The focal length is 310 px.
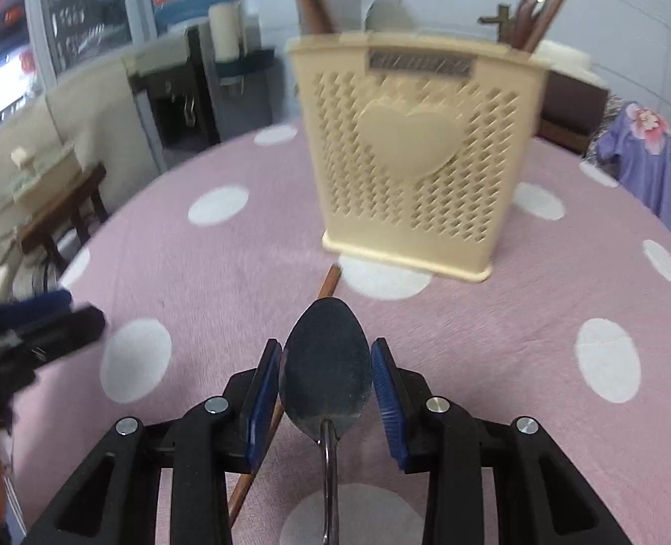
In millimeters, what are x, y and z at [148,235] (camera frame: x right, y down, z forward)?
(-199, -39, 282)

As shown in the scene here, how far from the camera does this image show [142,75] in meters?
0.698

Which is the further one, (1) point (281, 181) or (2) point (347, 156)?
(1) point (281, 181)

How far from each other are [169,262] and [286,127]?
1.048 feet

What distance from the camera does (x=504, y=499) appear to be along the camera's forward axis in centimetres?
5.0

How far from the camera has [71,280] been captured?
245 millimetres

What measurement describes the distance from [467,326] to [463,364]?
28mm

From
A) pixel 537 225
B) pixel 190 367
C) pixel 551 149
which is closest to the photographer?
pixel 190 367

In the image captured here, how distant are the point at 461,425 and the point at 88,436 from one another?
0.723 feet

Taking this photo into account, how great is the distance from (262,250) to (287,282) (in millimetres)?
45

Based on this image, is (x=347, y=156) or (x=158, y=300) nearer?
(x=347, y=156)

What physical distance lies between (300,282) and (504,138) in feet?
0.533

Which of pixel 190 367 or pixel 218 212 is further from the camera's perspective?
pixel 218 212

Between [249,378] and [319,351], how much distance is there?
2.7 cm

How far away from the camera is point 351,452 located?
135 millimetres

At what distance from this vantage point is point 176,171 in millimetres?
392

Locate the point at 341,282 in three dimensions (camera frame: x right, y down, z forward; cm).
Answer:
(0.4, 0.7, 21.7)

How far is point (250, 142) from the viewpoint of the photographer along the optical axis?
42.7cm

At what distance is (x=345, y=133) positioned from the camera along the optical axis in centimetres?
16.6

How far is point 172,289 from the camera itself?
224mm

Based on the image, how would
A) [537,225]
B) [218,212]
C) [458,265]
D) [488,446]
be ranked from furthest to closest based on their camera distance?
[218,212] > [537,225] > [458,265] > [488,446]

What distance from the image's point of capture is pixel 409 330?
184 mm

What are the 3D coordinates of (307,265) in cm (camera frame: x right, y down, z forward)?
(-2.1, -0.5, 23.2)
